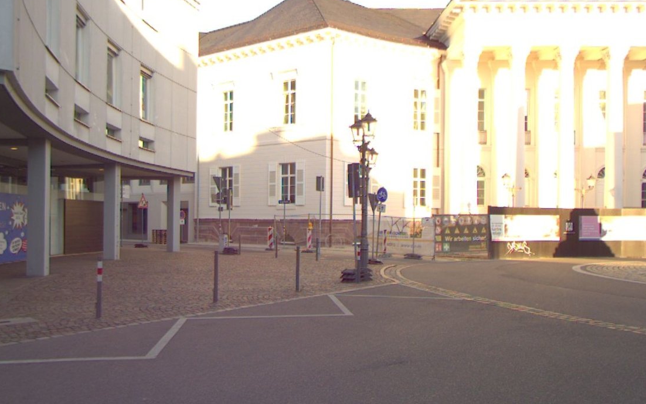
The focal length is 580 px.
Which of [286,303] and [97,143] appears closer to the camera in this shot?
[286,303]

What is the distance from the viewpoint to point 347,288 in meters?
12.6

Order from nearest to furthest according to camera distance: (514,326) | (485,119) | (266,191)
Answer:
(514,326), (266,191), (485,119)

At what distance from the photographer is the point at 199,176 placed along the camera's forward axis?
4207 centimetres

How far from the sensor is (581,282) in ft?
46.7

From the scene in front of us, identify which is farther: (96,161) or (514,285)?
(96,161)

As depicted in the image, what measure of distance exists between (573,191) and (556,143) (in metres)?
5.24

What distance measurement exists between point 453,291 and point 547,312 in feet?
8.63

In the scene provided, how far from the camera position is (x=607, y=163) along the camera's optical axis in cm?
3806

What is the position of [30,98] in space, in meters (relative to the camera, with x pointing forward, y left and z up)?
(11.46, 6.06, 2.07)

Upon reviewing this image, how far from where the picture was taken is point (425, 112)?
136ft

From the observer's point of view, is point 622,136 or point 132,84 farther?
point 622,136

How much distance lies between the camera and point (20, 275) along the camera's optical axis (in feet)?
43.6

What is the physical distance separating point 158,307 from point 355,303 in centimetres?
347

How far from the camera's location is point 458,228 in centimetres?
2867

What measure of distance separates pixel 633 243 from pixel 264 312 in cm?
2993

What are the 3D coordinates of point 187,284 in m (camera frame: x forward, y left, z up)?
(12.71, 3.06, -1.79)

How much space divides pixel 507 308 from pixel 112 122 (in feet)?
48.9

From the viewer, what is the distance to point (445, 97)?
40.9 meters

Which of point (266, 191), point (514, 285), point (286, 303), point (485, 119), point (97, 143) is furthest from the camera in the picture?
point (485, 119)

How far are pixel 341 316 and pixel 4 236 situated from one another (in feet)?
46.0

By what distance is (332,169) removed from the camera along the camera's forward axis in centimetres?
3694

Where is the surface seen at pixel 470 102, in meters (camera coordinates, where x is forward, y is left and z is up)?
(37.43, -9.07, 5.98)
